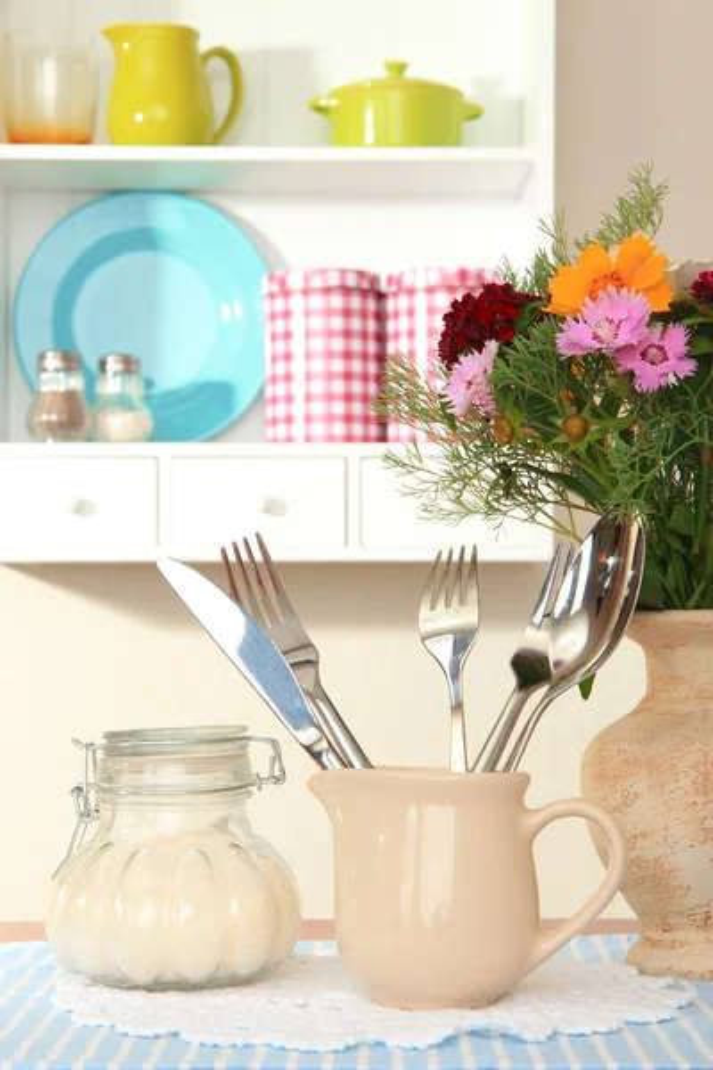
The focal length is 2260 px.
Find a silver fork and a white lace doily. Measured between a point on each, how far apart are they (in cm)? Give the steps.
Silver fork: pixel (287, 639), depth ≈ 111.7 cm
White lace doily: pixel (353, 1017), depth ≈ 101.4 cm
Offset in the image plane ≈ 16.8 cm
Depth offset = 111.7 - 101.4 = 10.3 cm
Total distance = √(offset in the image plane² + depth offset²) = √(16.8² + 10.3²) = 19.7 cm
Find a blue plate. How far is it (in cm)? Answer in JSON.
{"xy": [152, 305], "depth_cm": 221.0}
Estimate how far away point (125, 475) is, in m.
2.025
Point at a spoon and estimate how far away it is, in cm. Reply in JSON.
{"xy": [589, 612], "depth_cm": 106.8}
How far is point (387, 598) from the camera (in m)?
2.230
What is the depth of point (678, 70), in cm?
226.9
